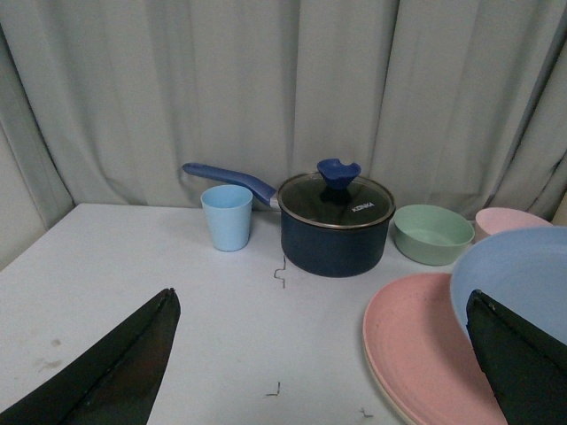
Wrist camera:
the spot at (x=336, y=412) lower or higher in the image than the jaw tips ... Lower
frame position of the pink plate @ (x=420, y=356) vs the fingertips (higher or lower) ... Lower
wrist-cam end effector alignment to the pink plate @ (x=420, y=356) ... 5.4 inches to the right and 9.8 inches down
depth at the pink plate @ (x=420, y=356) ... 14.8 inches
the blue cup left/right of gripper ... Left
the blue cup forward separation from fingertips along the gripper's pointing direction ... 14.4 inches
